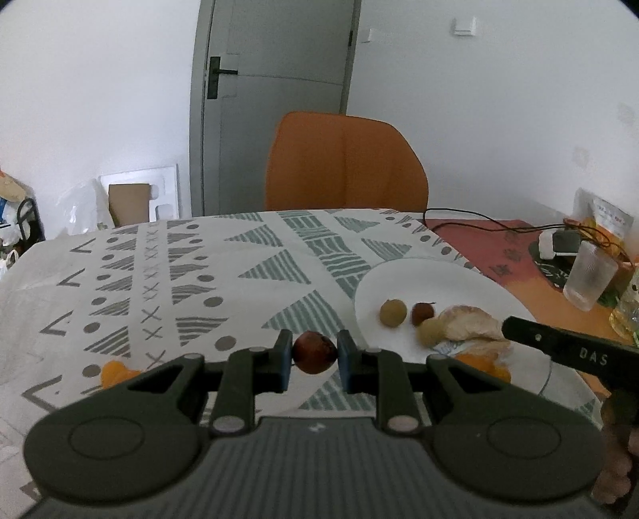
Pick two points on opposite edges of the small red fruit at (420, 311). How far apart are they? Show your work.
Real span ≈ 2.5 cm
Edges: (410, 318), (432, 305)
Apparent span = √((432 − 410)² + (318 − 305)²) = 26 px
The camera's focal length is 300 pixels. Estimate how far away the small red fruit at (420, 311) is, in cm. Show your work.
Distance = focal length × real span / apparent span = 300 × 2.5 / 26 = 28.8 cm
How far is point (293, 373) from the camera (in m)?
0.23
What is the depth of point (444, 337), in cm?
26.5
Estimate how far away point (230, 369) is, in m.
0.09
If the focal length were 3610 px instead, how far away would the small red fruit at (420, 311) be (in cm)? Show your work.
Distance = focal length × real span / apparent span = 3610 × 2.5 / 26 = 347.1 cm
